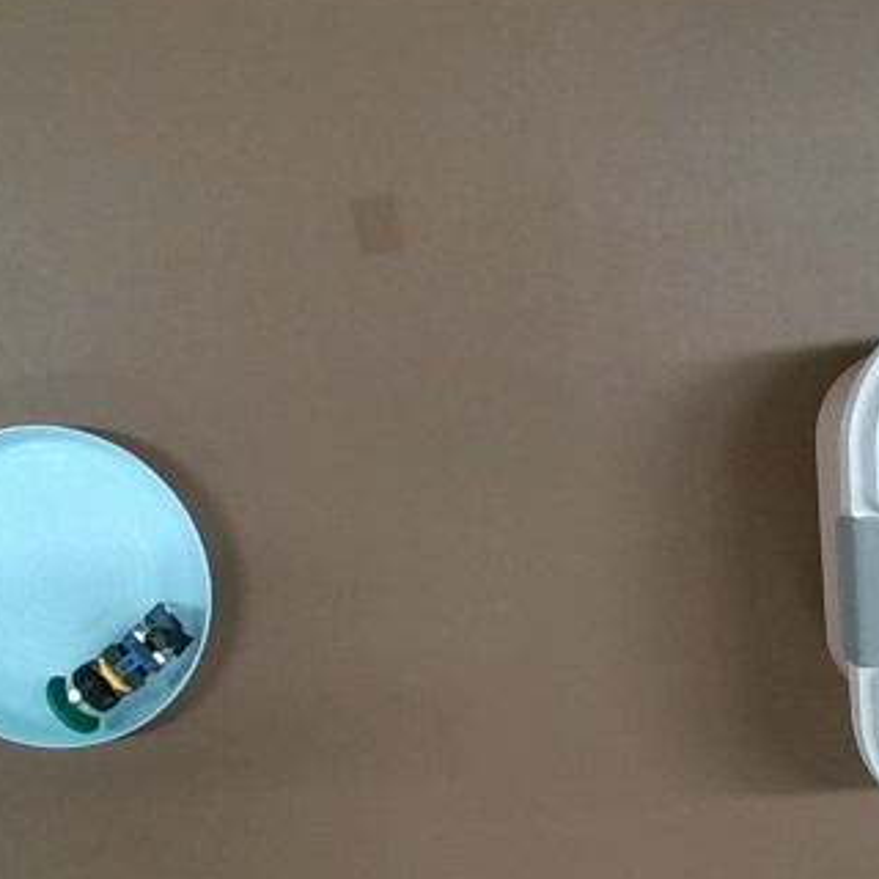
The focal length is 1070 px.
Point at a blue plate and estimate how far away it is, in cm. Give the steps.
Position in the image: (39, 539)
Edges: (48, 427), (48, 745)
Size in pixels = 745 - 427 = 318 px
Real size ≈ 18.2 cm
Depth = focal length · real size / size in pixels = 1070 · 18.2 / 318 = 61.2 cm
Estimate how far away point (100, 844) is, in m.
0.637
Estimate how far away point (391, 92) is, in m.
0.563
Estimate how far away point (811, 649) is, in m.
0.608
